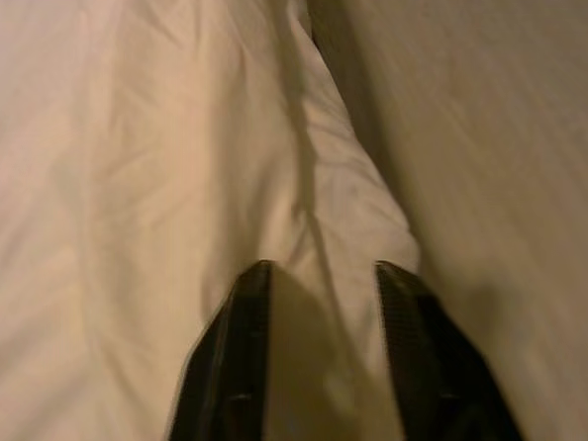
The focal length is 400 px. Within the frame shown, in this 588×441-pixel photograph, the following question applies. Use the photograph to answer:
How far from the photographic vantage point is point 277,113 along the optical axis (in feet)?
0.45

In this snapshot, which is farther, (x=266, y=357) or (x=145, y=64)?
(x=145, y=64)

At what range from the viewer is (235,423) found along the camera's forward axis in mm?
70

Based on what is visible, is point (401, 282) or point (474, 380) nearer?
point (474, 380)

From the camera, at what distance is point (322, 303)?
119mm

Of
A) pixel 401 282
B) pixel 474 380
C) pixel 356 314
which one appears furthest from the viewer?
pixel 356 314

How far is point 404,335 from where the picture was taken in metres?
0.09

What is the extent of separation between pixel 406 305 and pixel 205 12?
128 mm

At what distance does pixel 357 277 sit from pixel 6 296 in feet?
0.39

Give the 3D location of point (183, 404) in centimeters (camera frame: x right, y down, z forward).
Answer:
(-1.9, 3.2, 6.9)

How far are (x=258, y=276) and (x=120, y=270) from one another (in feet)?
0.14

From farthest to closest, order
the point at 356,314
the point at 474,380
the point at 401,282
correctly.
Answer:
the point at 356,314 → the point at 401,282 → the point at 474,380

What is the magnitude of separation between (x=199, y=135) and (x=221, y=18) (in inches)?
1.99

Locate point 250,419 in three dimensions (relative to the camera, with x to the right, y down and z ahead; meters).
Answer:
(-0.008, 0.037, 0.075)

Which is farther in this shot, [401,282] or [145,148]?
[145,148]

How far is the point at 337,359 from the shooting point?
114 mm

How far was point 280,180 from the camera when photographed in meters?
0.13

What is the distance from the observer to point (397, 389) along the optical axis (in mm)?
89

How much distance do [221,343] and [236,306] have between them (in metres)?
0.01

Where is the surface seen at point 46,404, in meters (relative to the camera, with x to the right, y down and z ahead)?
(-0.070, 0.052, 0.113)

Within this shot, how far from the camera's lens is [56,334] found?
12.5 centimetres

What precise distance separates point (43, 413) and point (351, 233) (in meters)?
0.10

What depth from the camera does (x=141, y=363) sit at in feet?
0.35
